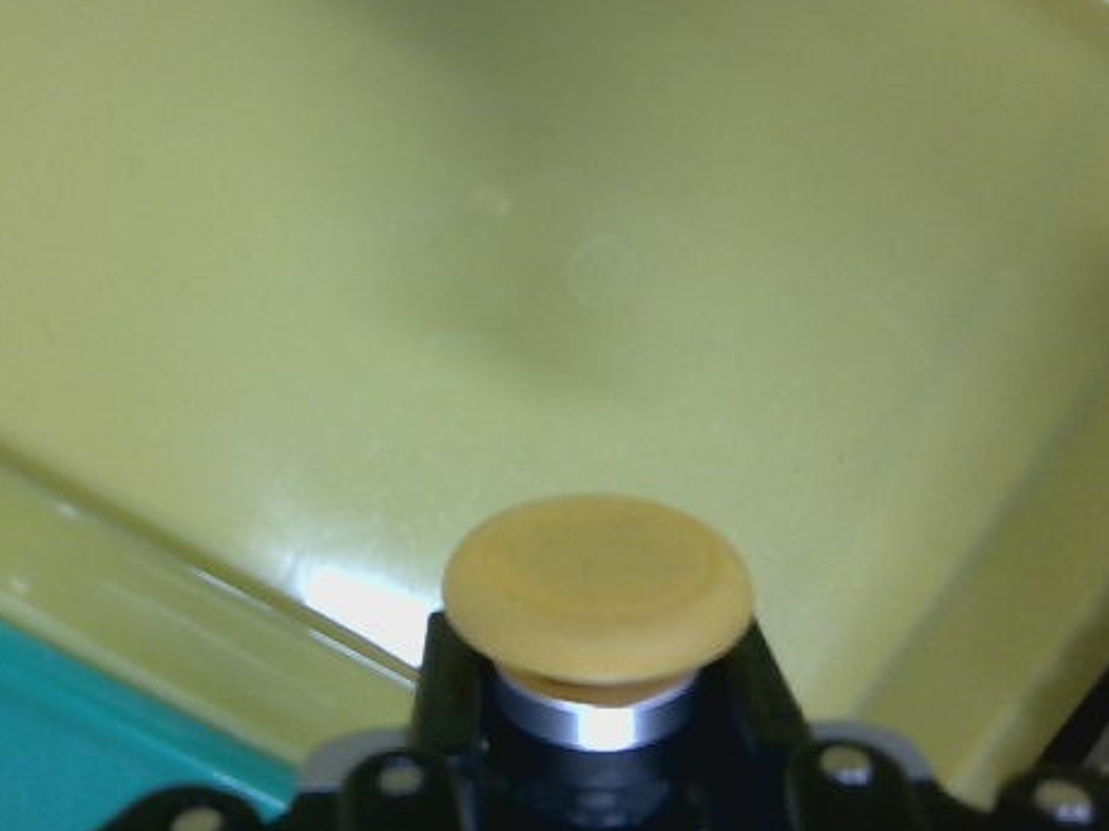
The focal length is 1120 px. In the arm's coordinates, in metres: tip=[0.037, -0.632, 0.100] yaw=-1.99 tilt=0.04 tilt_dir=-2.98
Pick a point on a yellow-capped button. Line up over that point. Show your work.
Yellow-capped button: pixel (579, 589)
Going straight down, the gripper lands at: (588, 678)
Gap right in the image ≈ -0.003 m
Gap up in the image ≈ 0.021 m
Image right, in the arm's axes = (cos(yaw), sin(yaw)) = (cos(-1.99), sin(-1.99)) = (-0.407, -0.913)
Image up, in the arm's axes = (-sin(yaw), cos(yaw)) = (0.913, -0.407)
Move = gap right × image right + gap up × image up = -0.003 × (-0.407, -0.913) + 0.021 × (0.913, -0.407) = (0.020, -0.006) m
Target = tip + move = (0.037, -0.632) + (0.020, -0.006) = (0.057, -0.638) m
Length of the move = √(0.020² + (-0.006)²) = 0.021 m
Lined up before moving (within 0.02 m)? 0.021 ≥ 0.02, so no
